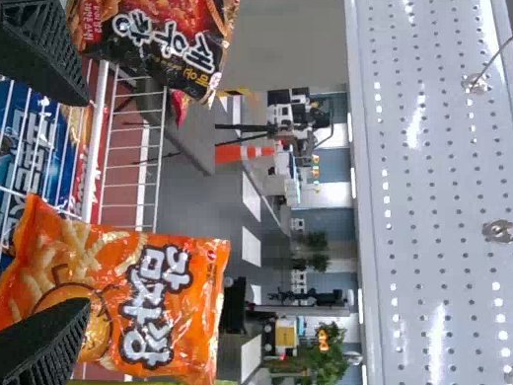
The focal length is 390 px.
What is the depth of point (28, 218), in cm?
38.8
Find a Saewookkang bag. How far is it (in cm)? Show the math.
Position in the image: (153, 285)
Edges: (7, 269), (219, 314)
Span in the image = √((219 - 7)² + (314 - 269)²) = 217 px
Real span ≈ 21.3 cm
Depth = focal length · real span / span in the image = 390 · 21.3 / 217 = 38.3 cm
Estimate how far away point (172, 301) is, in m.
0.398
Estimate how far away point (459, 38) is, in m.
0.470
